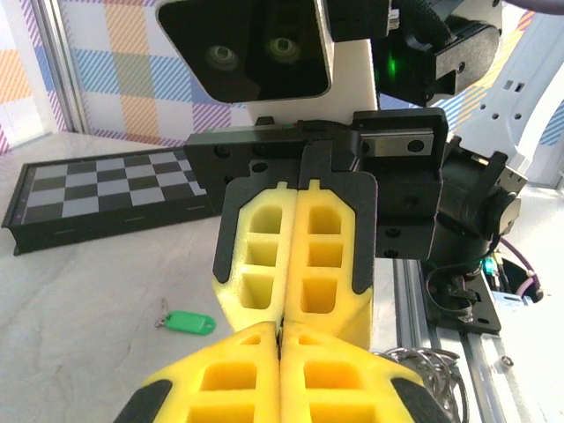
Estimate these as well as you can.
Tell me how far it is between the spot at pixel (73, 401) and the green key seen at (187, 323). 10.4 cm
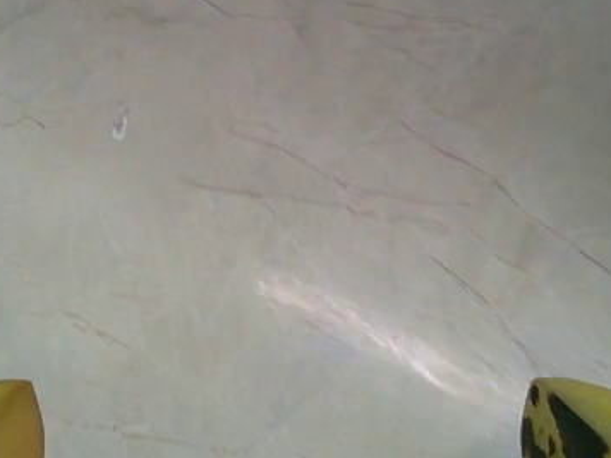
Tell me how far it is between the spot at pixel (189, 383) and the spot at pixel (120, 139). 7.9 cm
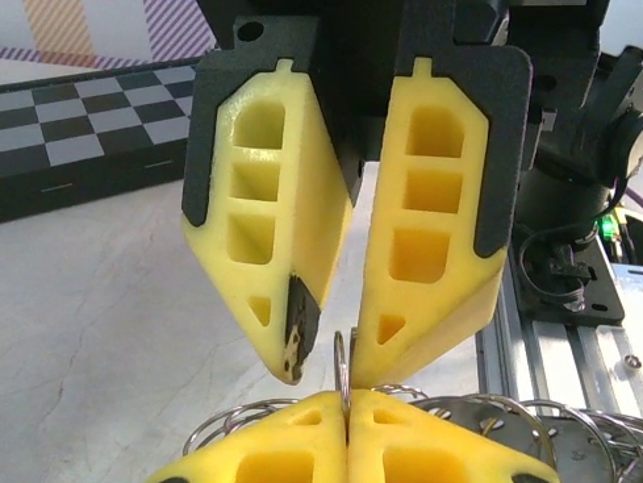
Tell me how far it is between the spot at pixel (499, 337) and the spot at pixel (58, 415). 26.4 cm
